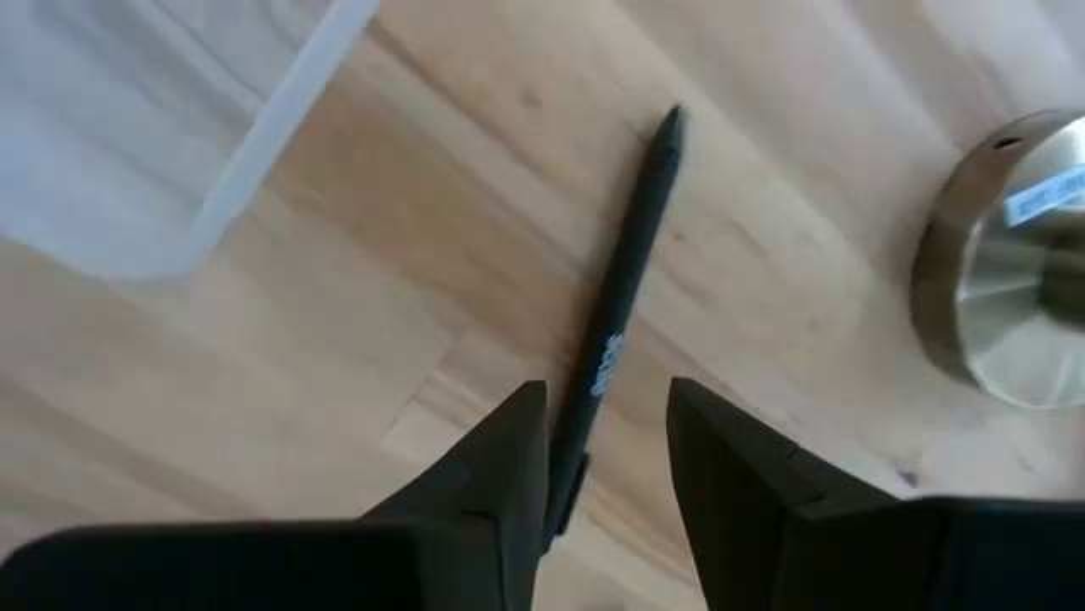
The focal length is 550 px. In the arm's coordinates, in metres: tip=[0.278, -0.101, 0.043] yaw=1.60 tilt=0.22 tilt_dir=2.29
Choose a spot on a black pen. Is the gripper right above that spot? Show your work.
Black pen: pixel (604, 336)
Spot straight below the gripper: (557, 329)
Gap right in the image ≈ 0.013 m
Gap up in the image ≈ -0.001 m
Image right, in the arm's axes = (cos(yaw), sin(yaw)) = (cos(1.60), sin(1.60)) = (-0.029, 1.000)
Image up, in the arm's axes = (-sin(yaw), cos(yaw)) = (-1.000, -0.029)
Move = gap right * image right + gap up * image up = 0.013 * (-0.029, 1.000) + (-0.001) * (-1.000, -0.029) = (0.001, 0.013) m
Target = tip + move = (0.278, -0.101) + (0.001, 0.013) = (0.279, -0.088) m
Distance to move = sqrt(0.001^2 + 0.013^2) = 0.013 m
Lined up (within 0.02 m)? 0.013 < 0.02, so yes
